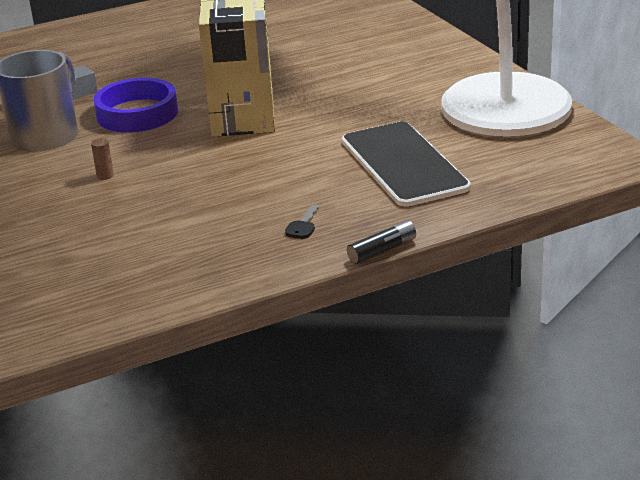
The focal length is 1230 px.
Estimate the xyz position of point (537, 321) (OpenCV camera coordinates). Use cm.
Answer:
(41.2, 15.4, 233.8)

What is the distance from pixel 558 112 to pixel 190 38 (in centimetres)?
51.3

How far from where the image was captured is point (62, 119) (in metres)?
1.31

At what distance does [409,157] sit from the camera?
4.061 ft

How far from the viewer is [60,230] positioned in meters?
1.17

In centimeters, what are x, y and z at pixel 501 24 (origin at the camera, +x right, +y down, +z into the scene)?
(18.8, -22.3, 127.7)

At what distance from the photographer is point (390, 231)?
109.9 centimetres

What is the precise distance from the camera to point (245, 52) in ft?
4.18

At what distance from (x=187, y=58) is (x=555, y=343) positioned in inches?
41.56

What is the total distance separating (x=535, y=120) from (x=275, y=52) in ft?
1.25

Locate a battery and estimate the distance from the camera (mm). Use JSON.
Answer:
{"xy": [381, 242], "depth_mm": 1091}

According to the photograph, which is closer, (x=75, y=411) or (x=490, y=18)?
(x=490, y=18)

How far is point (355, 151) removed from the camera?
1.26 m

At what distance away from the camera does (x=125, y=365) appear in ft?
3.35

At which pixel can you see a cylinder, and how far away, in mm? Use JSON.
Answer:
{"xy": [102, 159], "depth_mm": 1241}

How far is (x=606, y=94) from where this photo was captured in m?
2.24

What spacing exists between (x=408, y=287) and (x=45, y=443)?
71.7 centimetres

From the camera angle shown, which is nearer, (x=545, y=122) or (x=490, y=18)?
(x=545, y=122)

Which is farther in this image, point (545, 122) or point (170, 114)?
point (170, 114)
